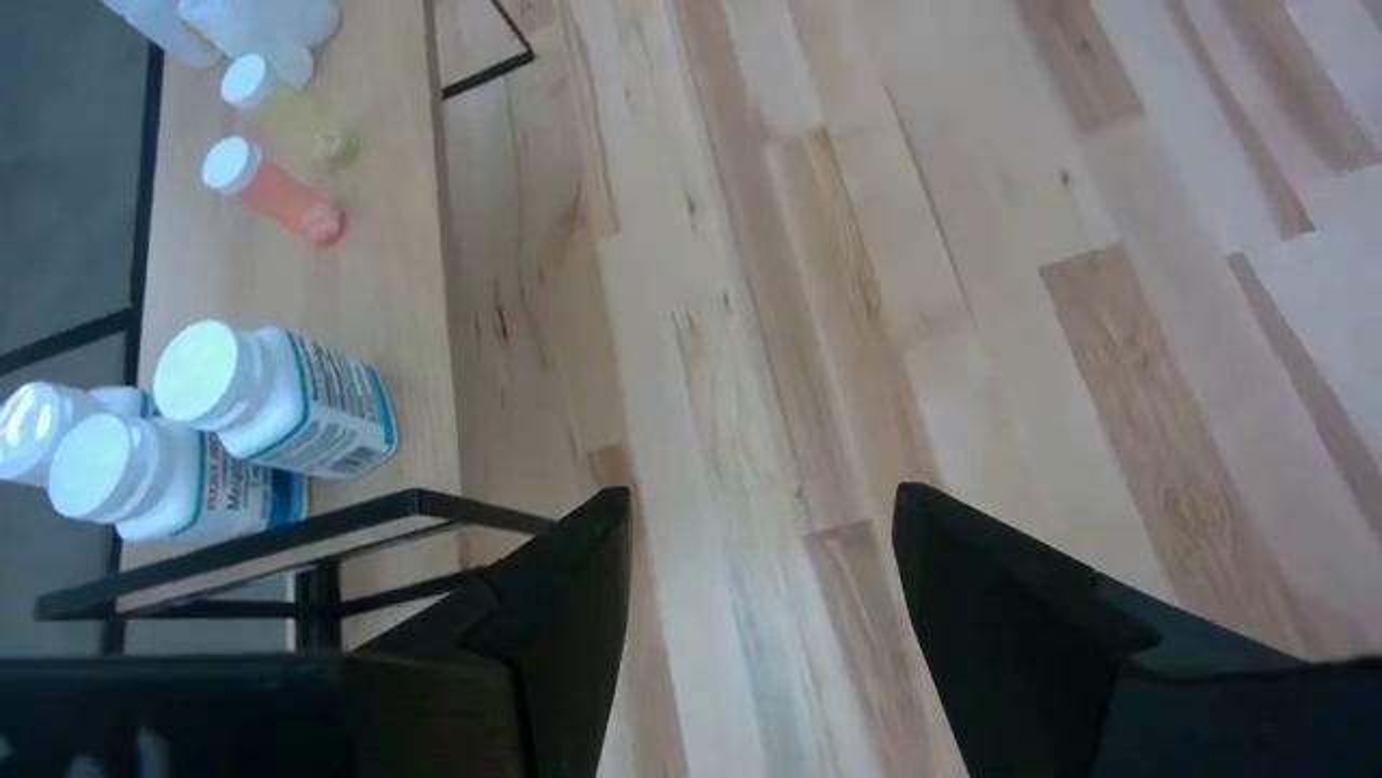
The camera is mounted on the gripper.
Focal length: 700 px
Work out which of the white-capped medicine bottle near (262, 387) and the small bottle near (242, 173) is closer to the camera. white-capped medicine bottle
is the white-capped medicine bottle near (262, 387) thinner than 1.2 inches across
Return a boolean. false
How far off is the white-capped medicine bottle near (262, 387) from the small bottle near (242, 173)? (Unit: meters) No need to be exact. 0.12
